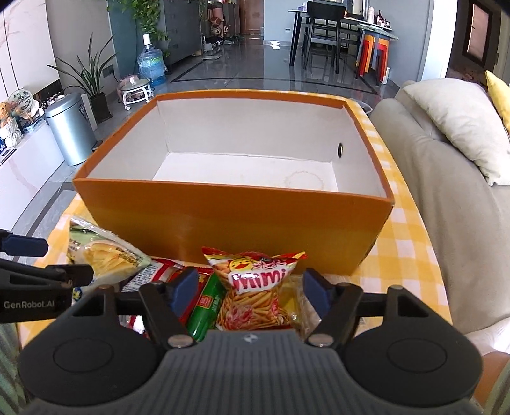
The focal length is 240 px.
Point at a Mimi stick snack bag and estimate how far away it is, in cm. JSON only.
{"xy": [255, 287], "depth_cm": 17.6}
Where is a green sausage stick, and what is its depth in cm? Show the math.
Location: (204, 306)
Endpoints: (197, 302), (217, 312)
Span in the image = √((217 − 197)² + (312 − 302)²) = 22 px
True span ≈ 2.0 cm
Depth = focal length × true span / span in the image = 240 × 2.0 / 22 = 21.8 cm
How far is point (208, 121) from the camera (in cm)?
35.2
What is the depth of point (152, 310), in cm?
7.1
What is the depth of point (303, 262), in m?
0.230
